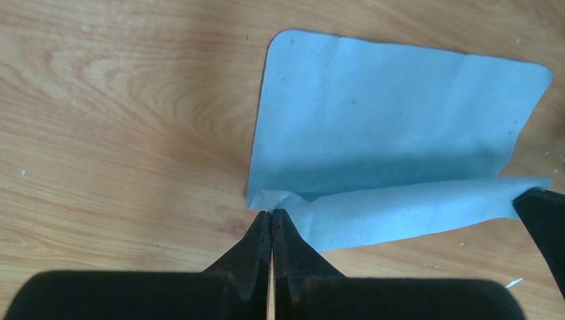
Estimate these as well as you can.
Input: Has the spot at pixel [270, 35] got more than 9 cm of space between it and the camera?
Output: yes
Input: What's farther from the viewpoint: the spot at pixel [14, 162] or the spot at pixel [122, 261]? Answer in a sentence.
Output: Of the two, the spot at pixel [14, 162] and the spot at pixel [122, 261], the farther is the spot at pixel [122, 261].
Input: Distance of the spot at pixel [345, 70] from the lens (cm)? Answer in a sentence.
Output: The spot at pixel [345, 70] lies at roughly 14.9 cm from the camera.
